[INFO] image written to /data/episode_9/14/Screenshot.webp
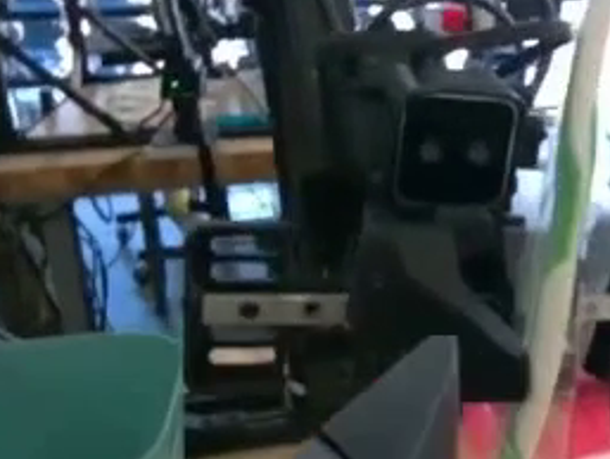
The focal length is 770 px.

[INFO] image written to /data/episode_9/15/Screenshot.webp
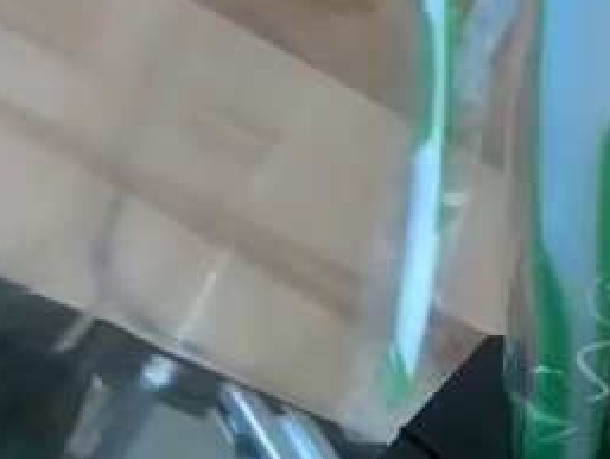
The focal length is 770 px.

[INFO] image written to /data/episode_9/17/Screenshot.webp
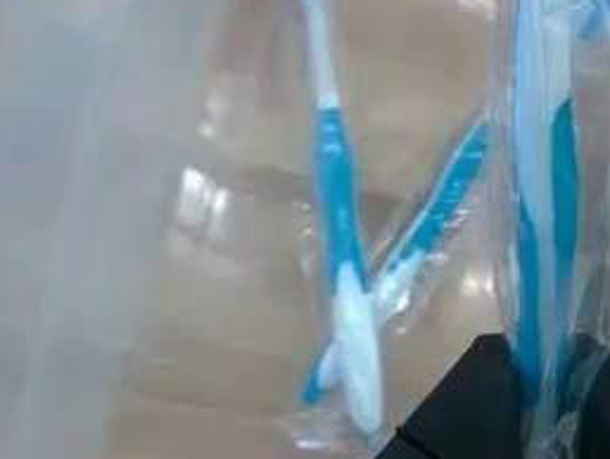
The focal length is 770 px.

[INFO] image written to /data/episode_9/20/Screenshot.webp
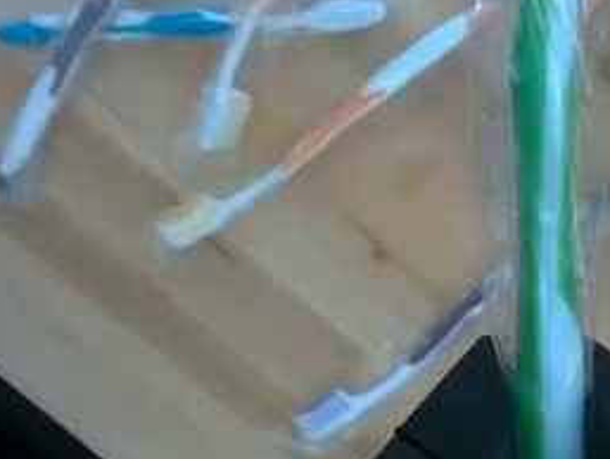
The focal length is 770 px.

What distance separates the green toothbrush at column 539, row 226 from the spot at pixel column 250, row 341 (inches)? 12.3 in
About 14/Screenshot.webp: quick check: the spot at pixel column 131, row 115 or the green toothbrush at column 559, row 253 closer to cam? the green toothbrush at column 559, row 253
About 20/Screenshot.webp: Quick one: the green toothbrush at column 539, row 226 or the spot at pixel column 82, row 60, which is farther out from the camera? the spot at pixel column 82, row 60
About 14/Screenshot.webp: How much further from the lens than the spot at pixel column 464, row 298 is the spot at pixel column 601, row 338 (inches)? 2.3 in
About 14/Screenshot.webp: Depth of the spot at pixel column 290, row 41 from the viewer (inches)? 17.9 in
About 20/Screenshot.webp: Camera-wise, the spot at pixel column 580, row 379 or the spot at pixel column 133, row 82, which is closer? the spot at pixel column 580, row 379
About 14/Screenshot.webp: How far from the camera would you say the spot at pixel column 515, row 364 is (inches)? 7.3 in
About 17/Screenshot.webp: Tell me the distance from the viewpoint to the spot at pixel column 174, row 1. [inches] 9.7 in
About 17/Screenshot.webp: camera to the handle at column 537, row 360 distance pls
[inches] 3.6 in
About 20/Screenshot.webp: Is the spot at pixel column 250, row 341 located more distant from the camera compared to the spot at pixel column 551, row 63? yes
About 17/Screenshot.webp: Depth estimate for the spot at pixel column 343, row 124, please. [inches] 10.1 in
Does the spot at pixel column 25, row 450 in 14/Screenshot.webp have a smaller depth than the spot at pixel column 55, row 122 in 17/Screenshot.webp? no
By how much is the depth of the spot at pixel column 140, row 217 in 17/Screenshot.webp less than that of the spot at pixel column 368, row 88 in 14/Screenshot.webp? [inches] 2.3 in
